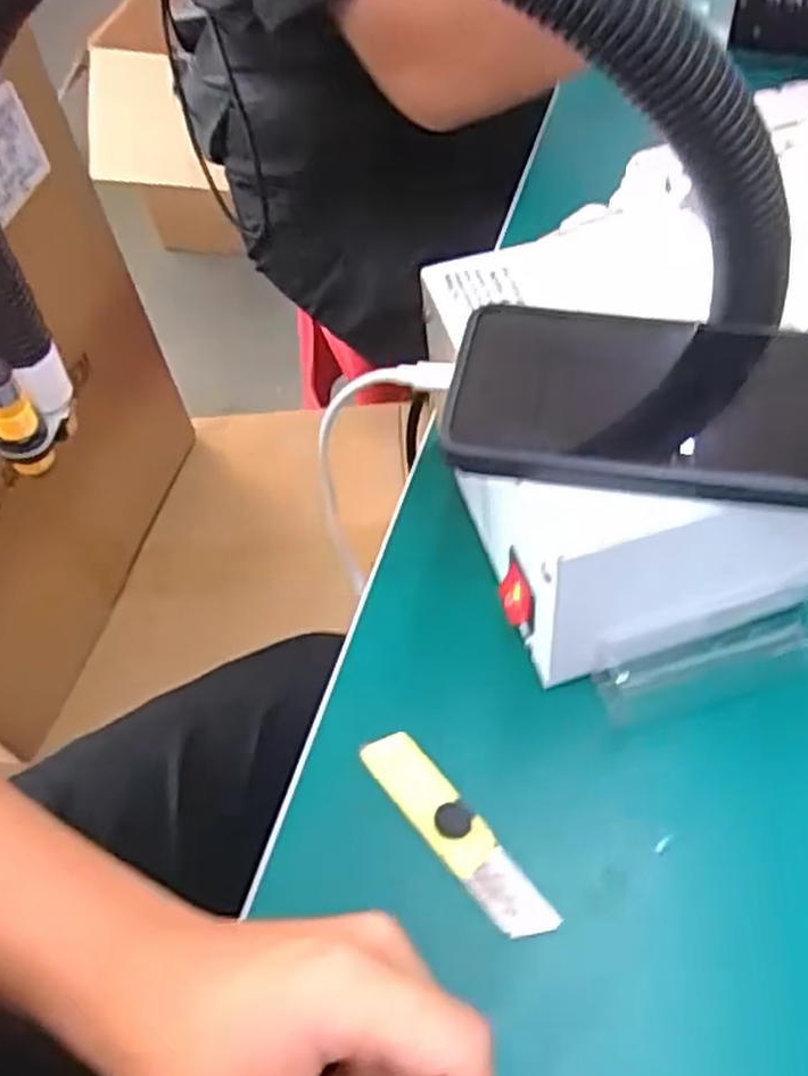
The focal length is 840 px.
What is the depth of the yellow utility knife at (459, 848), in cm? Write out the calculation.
Edge pixels: (378, 738), (539, 935)
True size across the view ≈ 9.7 cm
Size in pixels = √((539 - 378)² + (935 - 738)²) = 254 px
Distance = focal length · true size / size in pixels = 840 · 9.7 / 254 = 32.1 cm
